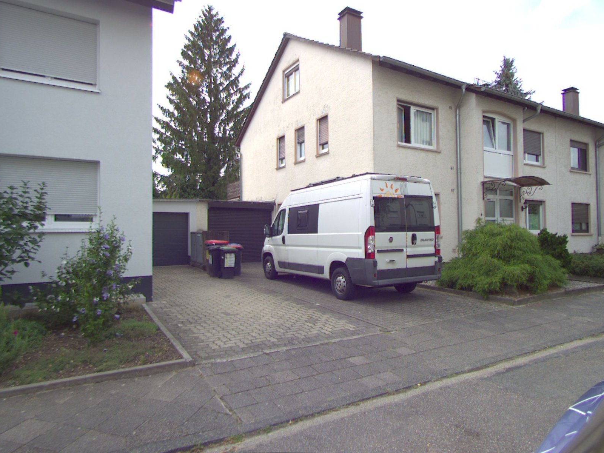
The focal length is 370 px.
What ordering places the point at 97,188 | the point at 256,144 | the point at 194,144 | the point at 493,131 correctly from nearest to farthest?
the point at 97,188 < the point at 493,131 < the point at 256,144 < the point at 194,144

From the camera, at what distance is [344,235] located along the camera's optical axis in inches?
308

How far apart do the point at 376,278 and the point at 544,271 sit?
151 inches

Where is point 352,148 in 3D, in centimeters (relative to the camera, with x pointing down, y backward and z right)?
(-236, -1192, 159)

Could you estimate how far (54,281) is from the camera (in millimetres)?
5409

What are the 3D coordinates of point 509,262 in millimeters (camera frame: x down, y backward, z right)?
(736, -8340, 4440)

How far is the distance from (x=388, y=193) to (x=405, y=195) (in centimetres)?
44

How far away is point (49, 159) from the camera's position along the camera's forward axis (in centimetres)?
676

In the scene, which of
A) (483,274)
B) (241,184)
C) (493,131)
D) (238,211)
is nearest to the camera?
(483,274)

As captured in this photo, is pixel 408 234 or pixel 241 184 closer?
pixel 408 234

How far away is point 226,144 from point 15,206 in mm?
24957

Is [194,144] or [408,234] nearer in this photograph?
[408,234]

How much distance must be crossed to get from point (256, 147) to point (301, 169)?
171 inches

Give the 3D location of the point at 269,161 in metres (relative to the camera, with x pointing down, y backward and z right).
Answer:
(-2.81, -16.81, -1.49)

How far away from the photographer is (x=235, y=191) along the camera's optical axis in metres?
20.3

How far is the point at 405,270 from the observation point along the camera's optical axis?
7.61m

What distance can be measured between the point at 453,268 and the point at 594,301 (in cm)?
269

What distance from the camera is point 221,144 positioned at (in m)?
29.7

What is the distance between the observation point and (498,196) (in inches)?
525

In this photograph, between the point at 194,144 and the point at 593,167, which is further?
the point at 194,144

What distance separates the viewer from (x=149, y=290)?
882cm

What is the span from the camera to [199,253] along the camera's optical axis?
13.4 m

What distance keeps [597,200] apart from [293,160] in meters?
14.6
